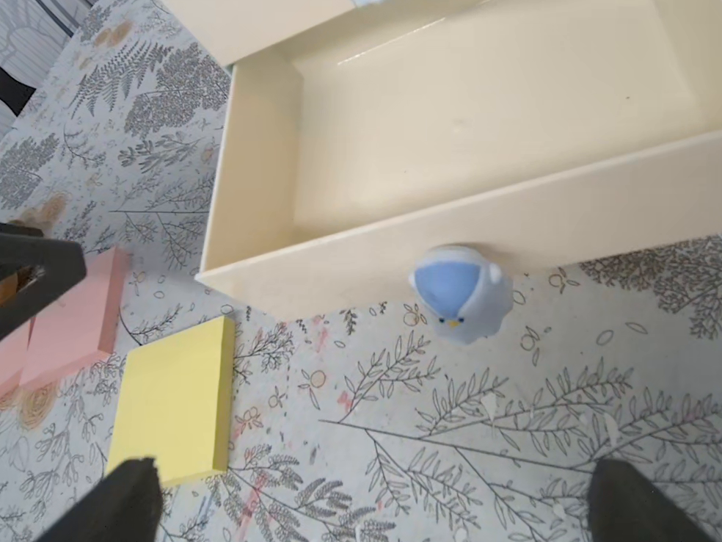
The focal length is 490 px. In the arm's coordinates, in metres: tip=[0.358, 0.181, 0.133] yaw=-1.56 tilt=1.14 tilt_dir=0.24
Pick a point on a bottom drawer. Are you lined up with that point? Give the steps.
Bottom drawer: at (549, 111)
Going straight down, the gripper lands at: (517, 538)
Error right in the image: about 0.046 m
Error up in the image: about 0.126 m
Image right, in the arm's axes = (cos(yaw), sin(yaw)) = (cos(-1.56), sin(-1.56)) = (0.011, -1.000)
Image up, in the arm's axes = (-sin(yaw), cos(yaw)) = (1.000, 0.011)
Move = error right * image right + error up * image up = 0.046 * (0.011, -1.000) + 0.126 * (1.000, 0.011) = (0.127, -0.045) m
Goal = tip + move = (0.358, 0.181) + (0.127, -0.045) = (0.485, 0.136) m
Distance to move = sqrt(0.127^2 + (-0.045)^2) = 0.135 m
Lined up (within 0.02 m)? 0.135 >= 0.02, so no
